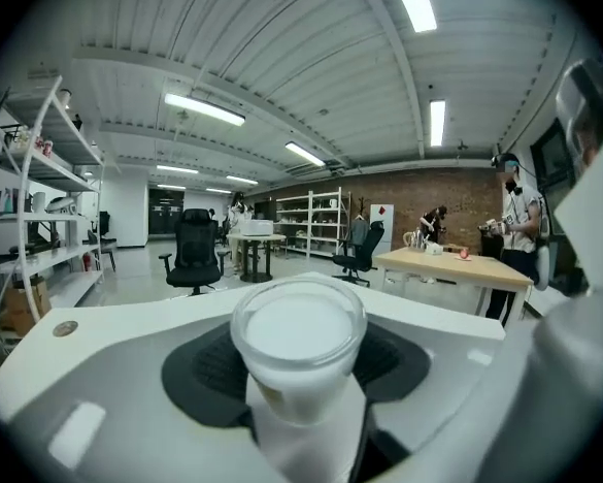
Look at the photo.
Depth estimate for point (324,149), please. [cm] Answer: 315.7 cm
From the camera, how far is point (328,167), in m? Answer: 4.162 m
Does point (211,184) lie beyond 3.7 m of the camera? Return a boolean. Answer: true
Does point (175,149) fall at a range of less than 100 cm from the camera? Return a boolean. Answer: false
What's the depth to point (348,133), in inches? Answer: 107.5 in
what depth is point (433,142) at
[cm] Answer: 200.3 cm
